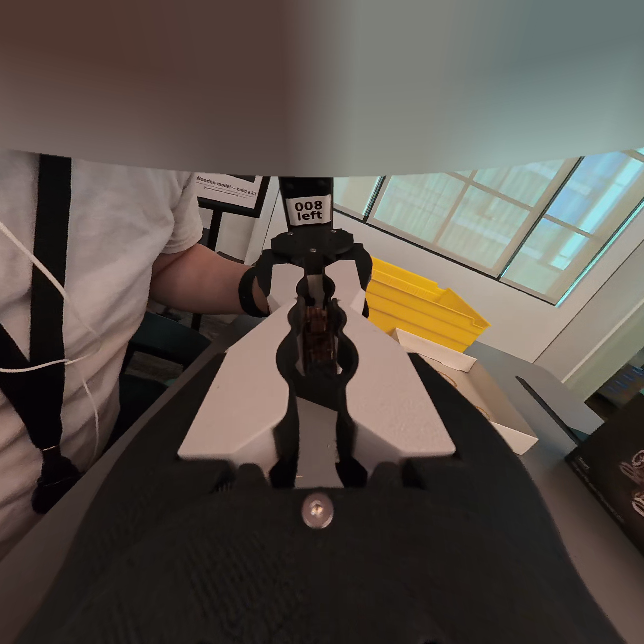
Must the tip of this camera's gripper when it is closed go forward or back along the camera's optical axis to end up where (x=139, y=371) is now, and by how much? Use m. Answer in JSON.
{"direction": "forward", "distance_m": 0.992}

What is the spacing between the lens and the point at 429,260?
282.9cm

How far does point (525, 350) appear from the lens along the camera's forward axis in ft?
10.294

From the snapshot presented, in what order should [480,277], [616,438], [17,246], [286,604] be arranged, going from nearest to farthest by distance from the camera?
[286,604] < [17,246] < [616,438] < [480,277]

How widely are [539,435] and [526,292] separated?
3132 millimetres

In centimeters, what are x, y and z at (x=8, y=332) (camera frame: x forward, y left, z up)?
(14.7, 17.0, -0.6)

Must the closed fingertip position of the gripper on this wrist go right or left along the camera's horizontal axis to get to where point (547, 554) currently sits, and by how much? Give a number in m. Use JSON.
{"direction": "right", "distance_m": 0.042}

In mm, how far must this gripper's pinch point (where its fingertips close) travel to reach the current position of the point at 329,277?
48

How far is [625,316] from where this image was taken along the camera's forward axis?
97.68 inches

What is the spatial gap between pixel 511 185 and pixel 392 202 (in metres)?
1.106

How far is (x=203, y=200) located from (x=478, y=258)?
9.575ft

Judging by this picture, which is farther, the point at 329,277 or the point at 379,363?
the point at 329,277

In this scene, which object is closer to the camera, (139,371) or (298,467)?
(298,467)

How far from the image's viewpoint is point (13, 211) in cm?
13.9

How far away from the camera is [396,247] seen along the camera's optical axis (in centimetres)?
279.6

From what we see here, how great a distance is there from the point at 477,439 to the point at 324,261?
7.11 inches

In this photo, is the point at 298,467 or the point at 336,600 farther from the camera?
the point at 298,467

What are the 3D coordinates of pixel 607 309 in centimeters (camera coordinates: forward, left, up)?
(265.0, -280.5, 12.3)

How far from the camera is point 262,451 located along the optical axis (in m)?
0.068

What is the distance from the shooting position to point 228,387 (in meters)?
0.081

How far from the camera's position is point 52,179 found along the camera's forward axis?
150mm

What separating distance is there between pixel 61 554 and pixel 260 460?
0.530 ft

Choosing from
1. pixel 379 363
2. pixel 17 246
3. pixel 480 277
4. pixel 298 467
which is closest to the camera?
pixel 379 363

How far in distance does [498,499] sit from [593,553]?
0.365 m

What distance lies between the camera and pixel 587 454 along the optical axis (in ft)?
1.189

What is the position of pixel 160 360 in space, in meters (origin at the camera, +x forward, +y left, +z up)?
(1.215, 0.725, -0.171)

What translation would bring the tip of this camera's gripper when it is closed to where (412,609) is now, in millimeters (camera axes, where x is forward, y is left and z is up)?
(-114, -15, -55)
